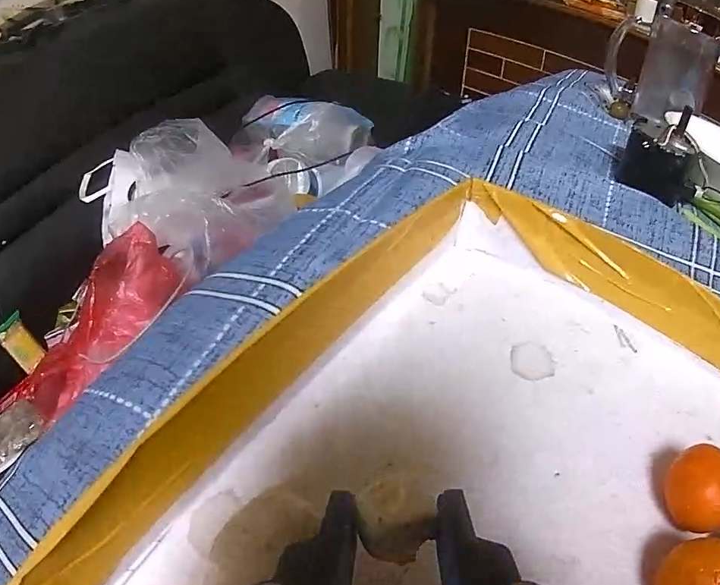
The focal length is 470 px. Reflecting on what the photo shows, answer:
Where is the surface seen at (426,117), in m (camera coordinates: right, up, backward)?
(0.134, 0.378, -0.945)

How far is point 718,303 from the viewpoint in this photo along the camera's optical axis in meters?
0.181

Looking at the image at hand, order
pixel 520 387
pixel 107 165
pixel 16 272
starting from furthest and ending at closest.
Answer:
1. pixel 107 165
2. pixel 16 272
3. pixel 520 387

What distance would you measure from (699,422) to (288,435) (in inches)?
7.41

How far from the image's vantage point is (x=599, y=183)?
0.314m

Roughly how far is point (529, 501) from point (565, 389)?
0.191 feet

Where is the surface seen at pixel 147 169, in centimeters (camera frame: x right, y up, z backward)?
(-30.7, 19.0, -61.9)

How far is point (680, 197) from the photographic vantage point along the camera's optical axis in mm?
308

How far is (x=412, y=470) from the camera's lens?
0.156 m

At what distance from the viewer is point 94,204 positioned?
2.228ft

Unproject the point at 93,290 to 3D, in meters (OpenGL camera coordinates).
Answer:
(-0.309, 0.016, -0.482)

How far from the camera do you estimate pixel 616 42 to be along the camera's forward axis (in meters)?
0.413

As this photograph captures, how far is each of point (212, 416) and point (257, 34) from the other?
1035 millimetres

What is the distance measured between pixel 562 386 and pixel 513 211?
0.094 metres

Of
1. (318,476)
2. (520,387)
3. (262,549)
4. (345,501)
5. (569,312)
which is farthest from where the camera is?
(569,312)

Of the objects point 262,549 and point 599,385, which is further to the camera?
point 599,385

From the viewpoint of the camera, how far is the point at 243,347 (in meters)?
0.143

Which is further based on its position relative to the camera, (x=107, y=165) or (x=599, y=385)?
(x=107, y=165)

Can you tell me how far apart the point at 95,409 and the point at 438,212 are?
0.179 meters

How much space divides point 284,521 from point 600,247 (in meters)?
0.190

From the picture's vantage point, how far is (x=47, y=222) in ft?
2.112

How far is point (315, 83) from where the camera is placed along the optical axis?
1.101m

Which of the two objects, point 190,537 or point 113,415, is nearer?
point 190,537
